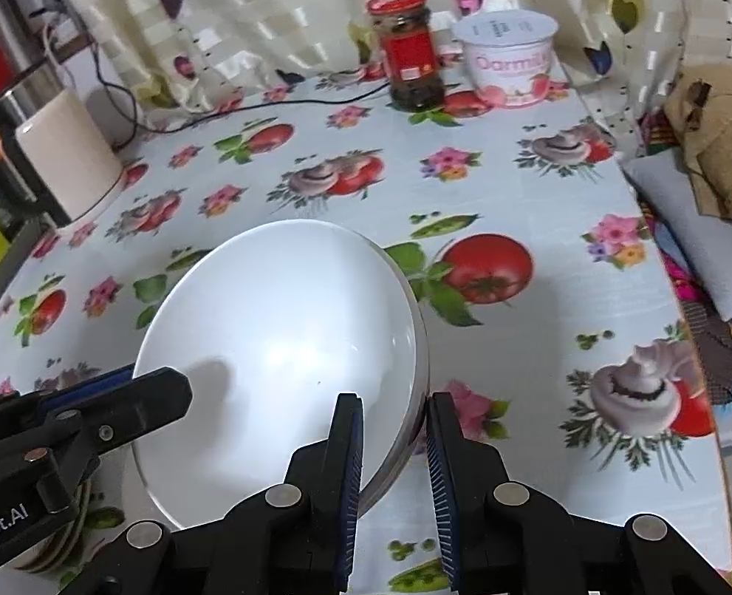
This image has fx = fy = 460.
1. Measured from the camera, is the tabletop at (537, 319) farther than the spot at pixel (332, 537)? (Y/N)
Y
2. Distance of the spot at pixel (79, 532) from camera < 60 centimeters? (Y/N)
Y
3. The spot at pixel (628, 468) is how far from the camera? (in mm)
205
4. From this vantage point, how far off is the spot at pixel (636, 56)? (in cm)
48.1
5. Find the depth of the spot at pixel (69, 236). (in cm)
54.8
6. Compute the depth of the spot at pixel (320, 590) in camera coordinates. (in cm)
6.7
